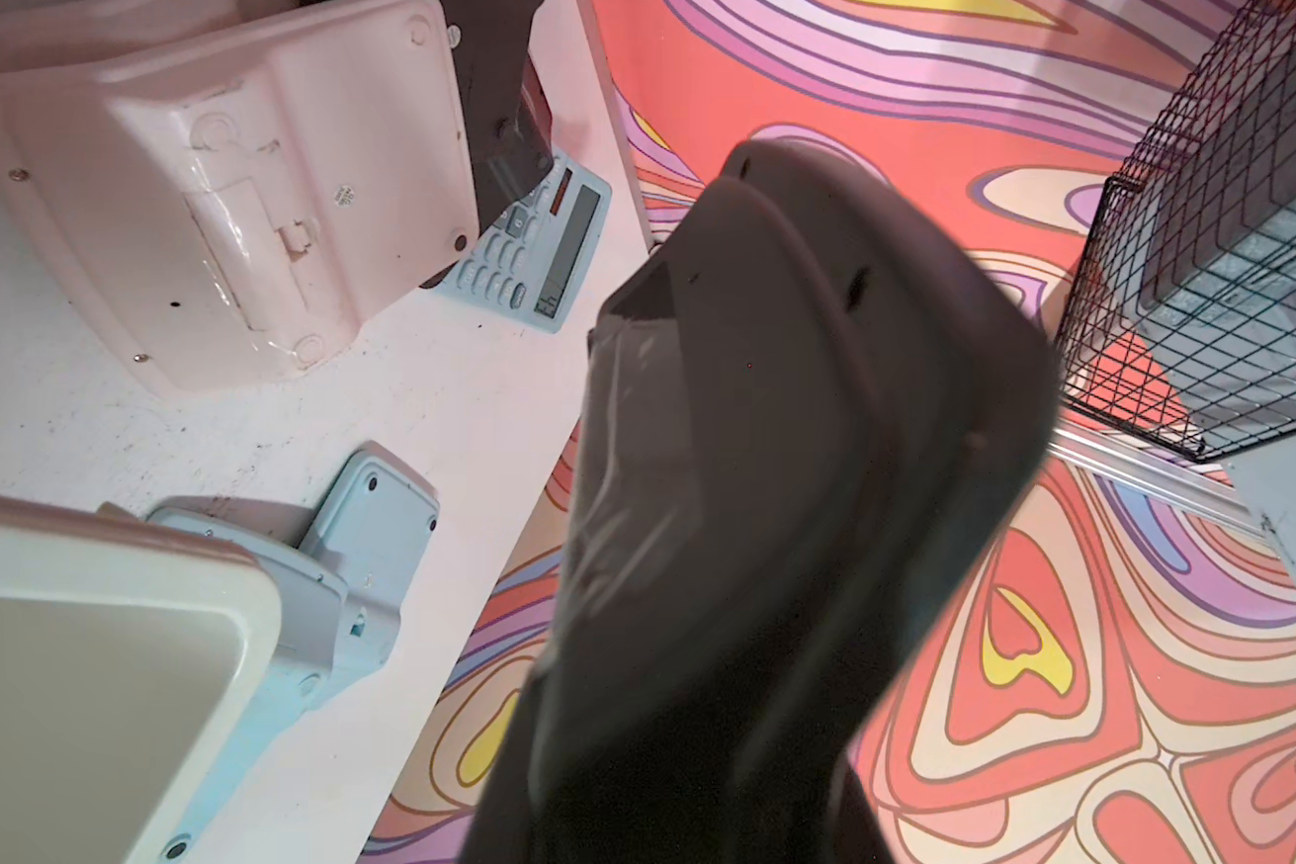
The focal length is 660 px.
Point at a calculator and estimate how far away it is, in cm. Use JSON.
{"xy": [525, 264], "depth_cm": 47.2}
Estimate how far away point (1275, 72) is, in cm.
23.3
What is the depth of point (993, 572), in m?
0.726
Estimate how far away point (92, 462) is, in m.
0.260
